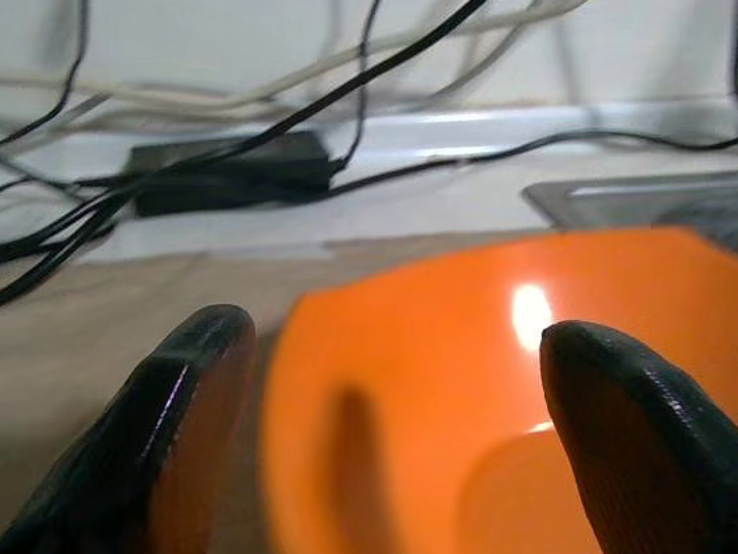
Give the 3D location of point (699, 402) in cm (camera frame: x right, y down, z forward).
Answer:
(4.2, 1.6, 6.9)

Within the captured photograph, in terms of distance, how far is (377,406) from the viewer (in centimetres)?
17.0

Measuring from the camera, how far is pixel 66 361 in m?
0.23

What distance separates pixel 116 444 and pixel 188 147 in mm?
341

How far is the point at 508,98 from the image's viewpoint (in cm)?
44.3

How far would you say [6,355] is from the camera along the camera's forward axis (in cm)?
23.0

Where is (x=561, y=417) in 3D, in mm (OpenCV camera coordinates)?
(34, 25, 97)

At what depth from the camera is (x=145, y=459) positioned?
60mm

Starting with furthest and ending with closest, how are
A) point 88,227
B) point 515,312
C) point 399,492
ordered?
point 88,227
point 515,312
point 399,492

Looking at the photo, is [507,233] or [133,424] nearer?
[133,424]

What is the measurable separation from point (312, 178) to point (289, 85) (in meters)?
0.07

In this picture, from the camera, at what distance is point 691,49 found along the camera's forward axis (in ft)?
1.48

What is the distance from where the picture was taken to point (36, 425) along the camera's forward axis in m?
0.20

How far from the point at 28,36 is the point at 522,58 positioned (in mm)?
346

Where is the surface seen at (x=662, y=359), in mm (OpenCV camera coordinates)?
(42, 12, 79)

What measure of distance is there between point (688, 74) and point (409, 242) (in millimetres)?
315

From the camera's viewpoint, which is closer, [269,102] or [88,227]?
[88,227]

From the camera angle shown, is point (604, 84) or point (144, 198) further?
point (604, 84)

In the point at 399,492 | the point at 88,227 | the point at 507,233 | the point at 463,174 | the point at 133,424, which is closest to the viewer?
the point at 133,424

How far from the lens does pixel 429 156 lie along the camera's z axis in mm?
424

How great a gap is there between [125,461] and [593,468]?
6.9cm

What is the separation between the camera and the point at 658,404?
7.0 cm

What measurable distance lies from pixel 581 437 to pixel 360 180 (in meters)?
0.32
